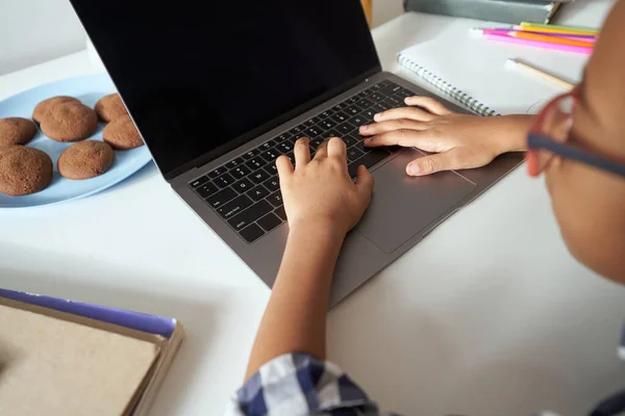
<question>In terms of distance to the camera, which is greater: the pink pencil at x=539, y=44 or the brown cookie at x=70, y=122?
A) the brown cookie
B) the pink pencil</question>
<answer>B)</answer>
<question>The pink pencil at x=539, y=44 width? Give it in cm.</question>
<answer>0.7 cm</answer>
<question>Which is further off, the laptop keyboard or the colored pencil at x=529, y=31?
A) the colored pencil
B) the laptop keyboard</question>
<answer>A)</answer>
